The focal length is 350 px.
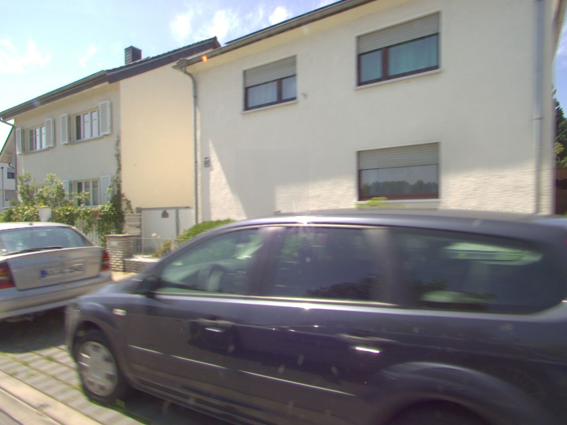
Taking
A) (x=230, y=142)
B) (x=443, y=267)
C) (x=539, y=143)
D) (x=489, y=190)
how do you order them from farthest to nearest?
(x=230, y=142) → (x=489, y=190) → (x=539, y=143) → (x=443, y=267)

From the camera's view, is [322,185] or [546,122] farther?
[322,185]

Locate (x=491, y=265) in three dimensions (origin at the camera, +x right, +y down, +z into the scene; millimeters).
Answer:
(1504, 374, 2561)

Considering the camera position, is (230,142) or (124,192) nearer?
(230,142)

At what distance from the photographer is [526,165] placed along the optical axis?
279 inches

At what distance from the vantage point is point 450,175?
7.84 metres

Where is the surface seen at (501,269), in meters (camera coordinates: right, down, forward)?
(1.61, 0.41, 2.61)

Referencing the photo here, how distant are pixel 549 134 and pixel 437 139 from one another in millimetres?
2030

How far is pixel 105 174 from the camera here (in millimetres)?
14868

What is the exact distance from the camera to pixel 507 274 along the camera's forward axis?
2.63m

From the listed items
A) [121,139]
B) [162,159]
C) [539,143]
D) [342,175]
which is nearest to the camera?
[539,143]

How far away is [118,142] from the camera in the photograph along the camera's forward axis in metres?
14.4

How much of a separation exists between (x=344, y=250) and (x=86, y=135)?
54.7ft

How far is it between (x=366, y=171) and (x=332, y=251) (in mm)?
6831

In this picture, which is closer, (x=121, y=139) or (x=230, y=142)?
(x=230, y=142)

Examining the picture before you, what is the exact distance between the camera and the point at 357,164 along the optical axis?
913 centimetres

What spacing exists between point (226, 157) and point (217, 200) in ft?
4.55

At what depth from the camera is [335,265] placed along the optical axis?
9.48 feet

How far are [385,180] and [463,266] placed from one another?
6.30 metres

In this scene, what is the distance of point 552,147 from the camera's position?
22.5 ft

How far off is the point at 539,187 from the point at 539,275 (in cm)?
546

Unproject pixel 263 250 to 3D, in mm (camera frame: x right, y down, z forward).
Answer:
(-126, 227, 2208)

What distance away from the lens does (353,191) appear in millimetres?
9125
